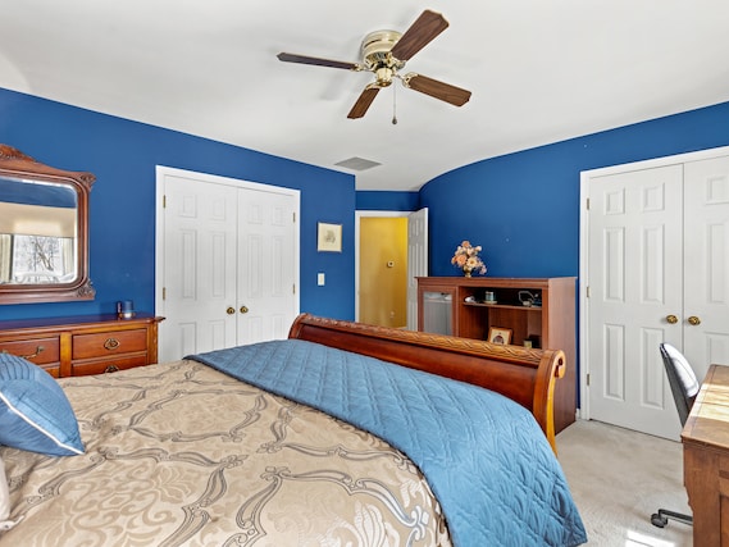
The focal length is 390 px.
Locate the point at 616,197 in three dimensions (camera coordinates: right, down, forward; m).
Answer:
(2.07, -0.62, 3.19)

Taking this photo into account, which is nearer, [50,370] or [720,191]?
[50,370]

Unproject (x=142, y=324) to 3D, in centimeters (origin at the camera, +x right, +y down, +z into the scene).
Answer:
(-151, 35, 268)

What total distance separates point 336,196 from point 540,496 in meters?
3.73

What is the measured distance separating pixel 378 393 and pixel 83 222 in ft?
8.66

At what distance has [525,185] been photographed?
377 cm

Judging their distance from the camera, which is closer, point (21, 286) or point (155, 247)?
point (21, 286)

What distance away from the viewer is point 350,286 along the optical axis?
4.67 m

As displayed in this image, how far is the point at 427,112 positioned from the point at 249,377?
2.25m

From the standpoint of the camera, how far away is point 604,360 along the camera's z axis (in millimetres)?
3296

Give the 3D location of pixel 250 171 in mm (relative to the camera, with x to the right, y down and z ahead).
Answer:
(-1106, -993, 3808)

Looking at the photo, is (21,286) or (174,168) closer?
(21,286)

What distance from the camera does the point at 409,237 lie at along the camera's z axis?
5.33 m

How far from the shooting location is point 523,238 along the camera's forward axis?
3796 millimetres

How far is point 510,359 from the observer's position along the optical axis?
164 cm

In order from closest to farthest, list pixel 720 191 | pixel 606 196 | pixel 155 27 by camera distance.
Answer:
pixel 155 27 → pixel 720 191 → pixel 606 196

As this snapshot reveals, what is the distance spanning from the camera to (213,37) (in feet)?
6.52

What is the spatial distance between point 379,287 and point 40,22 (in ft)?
18.5

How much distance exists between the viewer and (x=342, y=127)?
3.21 m

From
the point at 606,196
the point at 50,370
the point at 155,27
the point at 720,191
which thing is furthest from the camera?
the point at 606,196

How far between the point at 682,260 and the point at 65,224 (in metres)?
4.49

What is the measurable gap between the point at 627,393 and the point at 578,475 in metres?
1.17

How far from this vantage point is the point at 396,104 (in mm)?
2749
